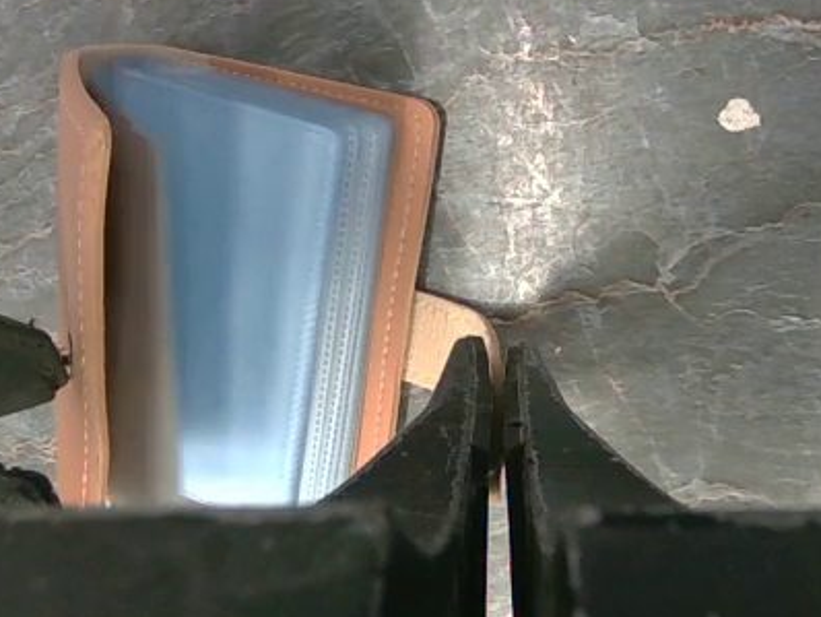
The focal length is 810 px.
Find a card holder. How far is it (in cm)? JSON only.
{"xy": [246, 203], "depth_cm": 16.2}
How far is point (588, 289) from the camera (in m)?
0.167
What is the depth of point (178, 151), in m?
0.164
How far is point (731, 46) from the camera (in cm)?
14.7
